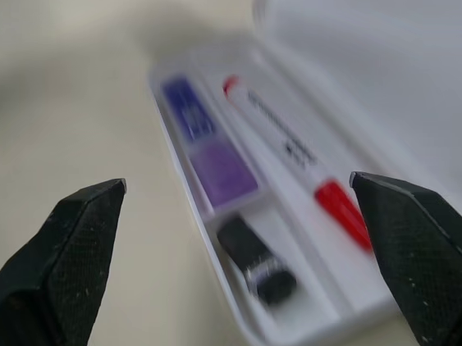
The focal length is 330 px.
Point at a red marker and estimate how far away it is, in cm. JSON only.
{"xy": [304, 165], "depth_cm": 17.3}
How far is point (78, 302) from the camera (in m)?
0.067
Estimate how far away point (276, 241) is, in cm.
15.6
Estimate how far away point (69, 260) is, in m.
0.064
